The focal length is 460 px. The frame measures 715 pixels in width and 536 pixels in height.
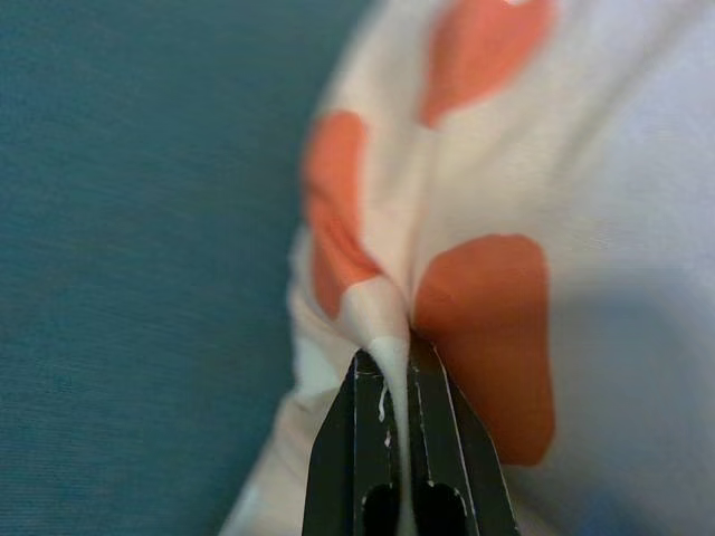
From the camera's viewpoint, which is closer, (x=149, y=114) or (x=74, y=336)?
(x=74, y=336)

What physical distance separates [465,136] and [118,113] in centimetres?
16.1

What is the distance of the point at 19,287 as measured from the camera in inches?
6.05

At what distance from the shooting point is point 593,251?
8.2 centimetres

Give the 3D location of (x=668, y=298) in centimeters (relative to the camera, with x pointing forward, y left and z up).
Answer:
(7.5, -5.1, -0.5)

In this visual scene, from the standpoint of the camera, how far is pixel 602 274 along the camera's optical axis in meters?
0.08

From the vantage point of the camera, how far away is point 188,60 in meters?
0.22

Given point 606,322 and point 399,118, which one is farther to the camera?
point 399,118

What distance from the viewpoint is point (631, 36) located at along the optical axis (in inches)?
3.79

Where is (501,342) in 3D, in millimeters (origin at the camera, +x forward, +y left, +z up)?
(87, -27, -14)

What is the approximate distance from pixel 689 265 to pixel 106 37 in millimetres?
236

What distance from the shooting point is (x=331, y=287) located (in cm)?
10.0

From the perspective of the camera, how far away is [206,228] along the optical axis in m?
0.20

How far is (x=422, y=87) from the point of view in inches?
4.45

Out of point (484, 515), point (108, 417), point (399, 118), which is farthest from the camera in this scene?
point (108, 417)

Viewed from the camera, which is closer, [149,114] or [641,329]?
[641,329]

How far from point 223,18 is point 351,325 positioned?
0.22 meters

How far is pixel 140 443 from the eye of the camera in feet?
0.51

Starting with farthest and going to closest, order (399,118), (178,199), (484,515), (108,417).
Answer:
(178,199) → (108,417) → (399,118) → (484,515)

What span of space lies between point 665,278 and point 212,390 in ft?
0.49

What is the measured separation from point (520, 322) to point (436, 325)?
16mm

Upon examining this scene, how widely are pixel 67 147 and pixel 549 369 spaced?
189mm

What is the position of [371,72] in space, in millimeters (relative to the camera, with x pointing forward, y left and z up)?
(119, -3, 51)
